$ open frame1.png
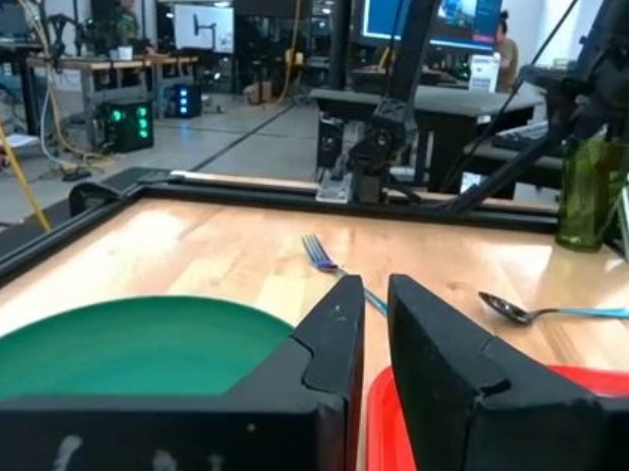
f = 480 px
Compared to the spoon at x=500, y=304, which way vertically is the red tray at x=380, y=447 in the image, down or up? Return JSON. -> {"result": "down"}
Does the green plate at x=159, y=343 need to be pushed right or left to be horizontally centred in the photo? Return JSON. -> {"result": "right"}
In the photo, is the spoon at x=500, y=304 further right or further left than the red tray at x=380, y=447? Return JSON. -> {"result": "right"}
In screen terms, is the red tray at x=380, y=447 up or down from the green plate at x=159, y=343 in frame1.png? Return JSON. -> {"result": "down"}
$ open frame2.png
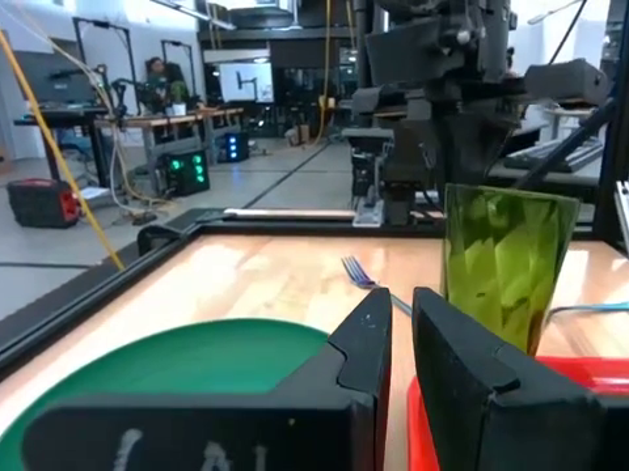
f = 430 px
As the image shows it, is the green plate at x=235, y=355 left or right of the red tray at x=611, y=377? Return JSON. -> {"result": "left"}
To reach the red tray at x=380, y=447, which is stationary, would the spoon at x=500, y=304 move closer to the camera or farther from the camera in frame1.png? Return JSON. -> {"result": "closer"}
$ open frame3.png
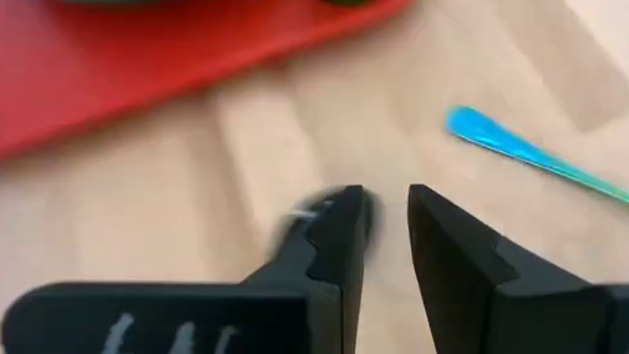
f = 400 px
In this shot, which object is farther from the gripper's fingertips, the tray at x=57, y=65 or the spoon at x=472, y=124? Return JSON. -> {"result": "tray"}
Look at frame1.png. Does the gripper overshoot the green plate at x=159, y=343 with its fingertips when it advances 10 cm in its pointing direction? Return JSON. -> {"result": false}
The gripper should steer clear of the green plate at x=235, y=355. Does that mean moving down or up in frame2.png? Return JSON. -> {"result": "up"}
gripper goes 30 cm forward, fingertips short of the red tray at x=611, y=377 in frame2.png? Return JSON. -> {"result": false}
